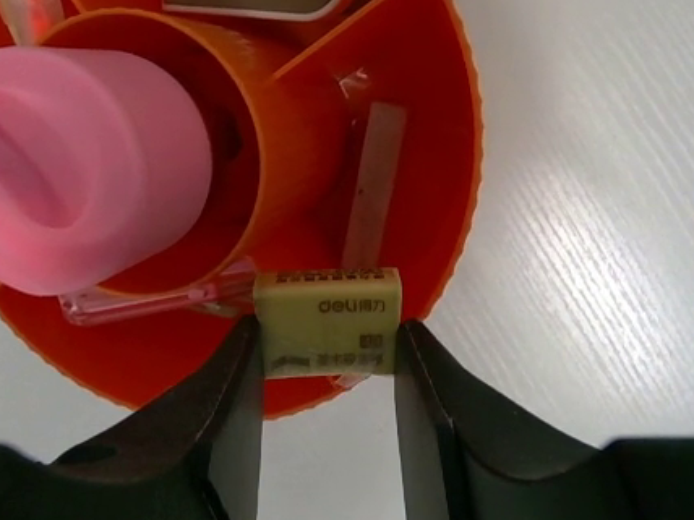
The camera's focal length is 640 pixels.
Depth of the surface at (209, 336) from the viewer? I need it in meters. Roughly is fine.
0.21 m

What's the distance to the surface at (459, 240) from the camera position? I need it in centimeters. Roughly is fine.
16 cm

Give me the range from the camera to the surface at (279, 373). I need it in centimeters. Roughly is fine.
14 cm

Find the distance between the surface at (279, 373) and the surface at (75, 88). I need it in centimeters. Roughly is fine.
7 cm

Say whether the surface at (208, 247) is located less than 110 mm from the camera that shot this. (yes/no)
no

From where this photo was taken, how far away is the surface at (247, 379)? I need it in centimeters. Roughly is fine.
11 cm

